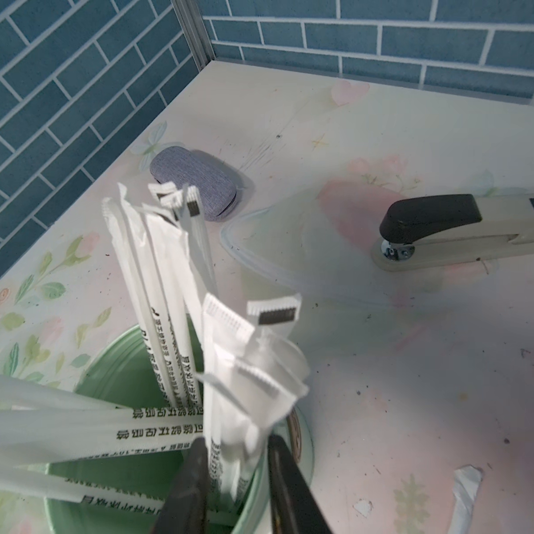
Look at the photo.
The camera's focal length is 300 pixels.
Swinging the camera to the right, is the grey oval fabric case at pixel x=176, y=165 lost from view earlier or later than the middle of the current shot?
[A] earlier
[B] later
[A]
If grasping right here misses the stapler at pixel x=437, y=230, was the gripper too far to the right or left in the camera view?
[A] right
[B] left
[B]
